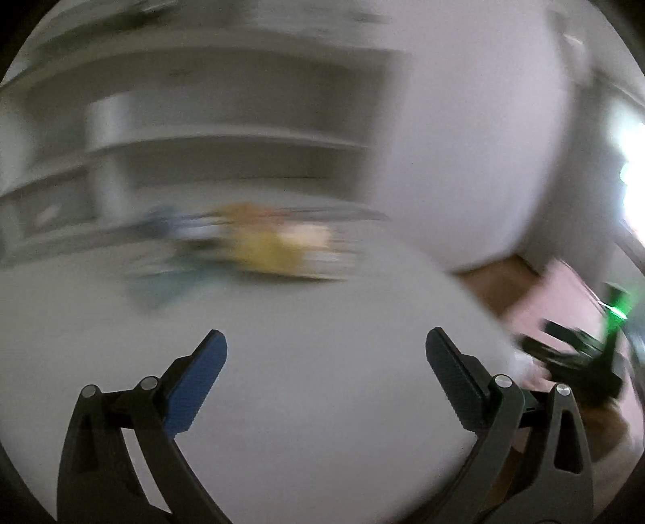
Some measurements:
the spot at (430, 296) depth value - 39.2 centimetres
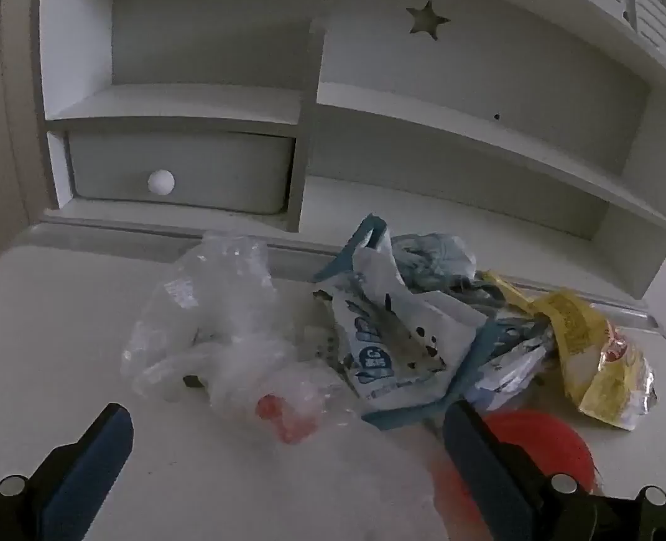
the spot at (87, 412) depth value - 18.5 centimetres
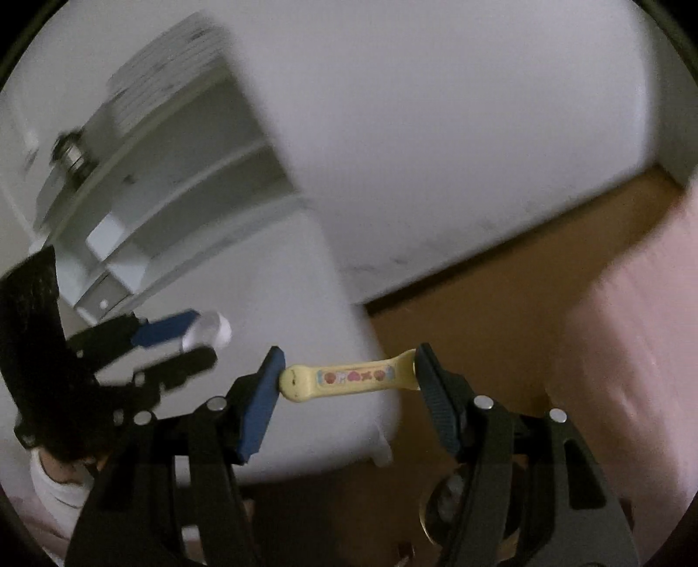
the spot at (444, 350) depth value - 85.4 centimetres
